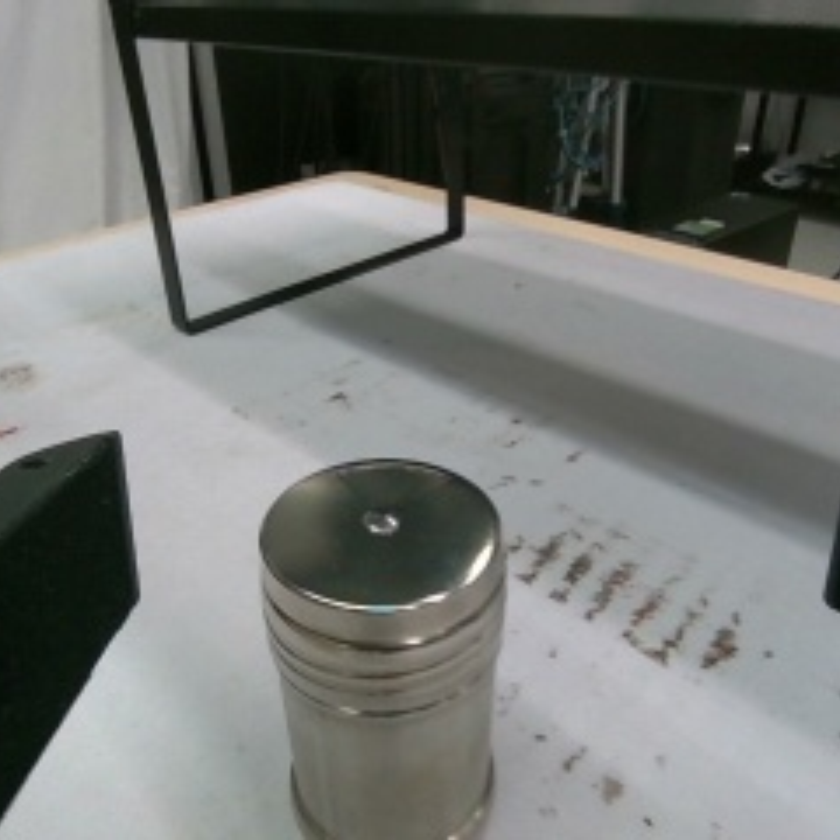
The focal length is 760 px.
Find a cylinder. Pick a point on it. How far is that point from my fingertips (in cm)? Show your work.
Where the fingertips would meet: pixel (469, 462), depth ≈ 11.2 cm
Cylinder: pixel (379, 645), depth ≈ 11.6 cm
Forward = object depth − fingertip depth = 11.6 − 11.2 = 0.4 cm
Right of the fingertips ≈ -1.3 cm
Down from the fingertips ≈ 2.8 cm
Straight-line distance = √(forward² + right² + down²) = √(0.4² + (-1.3)² + 2.8²) = 3.1 cm
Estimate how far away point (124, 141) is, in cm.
169.9
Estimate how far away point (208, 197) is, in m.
1.949
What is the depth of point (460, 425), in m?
0.303
